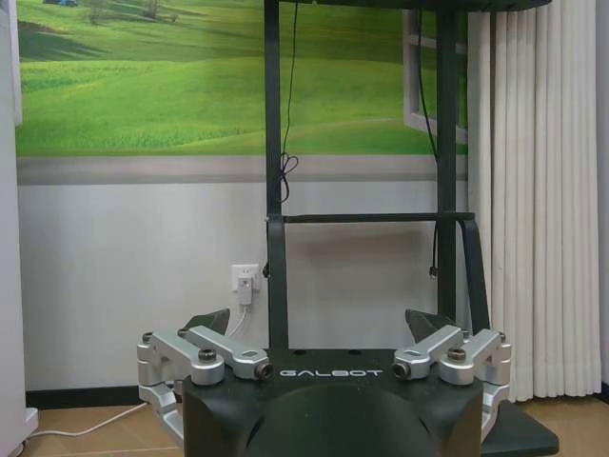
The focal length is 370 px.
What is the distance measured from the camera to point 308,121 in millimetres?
1171

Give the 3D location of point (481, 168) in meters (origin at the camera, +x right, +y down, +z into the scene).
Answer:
(0.540, -0.185, 1.098)

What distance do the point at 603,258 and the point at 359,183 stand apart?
778 millimetres

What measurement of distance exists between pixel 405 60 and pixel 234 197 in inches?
27.64

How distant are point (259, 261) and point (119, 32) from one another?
0.81 m

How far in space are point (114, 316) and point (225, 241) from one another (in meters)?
0.41

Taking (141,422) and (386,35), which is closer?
(141,422)

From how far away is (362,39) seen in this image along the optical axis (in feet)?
3.85

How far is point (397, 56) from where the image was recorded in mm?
1185

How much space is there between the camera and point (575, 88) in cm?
109.2

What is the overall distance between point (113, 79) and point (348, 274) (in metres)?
0.94

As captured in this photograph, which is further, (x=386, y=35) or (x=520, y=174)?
(x=386, y=35)

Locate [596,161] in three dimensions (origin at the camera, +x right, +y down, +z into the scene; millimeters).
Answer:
(891, -211, 1108)

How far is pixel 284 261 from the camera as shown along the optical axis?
0.91m

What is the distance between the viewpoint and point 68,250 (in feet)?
3.69

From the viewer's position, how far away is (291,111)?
1.16 meters

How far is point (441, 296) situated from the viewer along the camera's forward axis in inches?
44.32

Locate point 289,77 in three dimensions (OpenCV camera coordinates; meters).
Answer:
(-0.031, -0.480, 1.159)

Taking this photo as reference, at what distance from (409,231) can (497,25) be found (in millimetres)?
658

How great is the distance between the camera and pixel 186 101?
44.65 inches
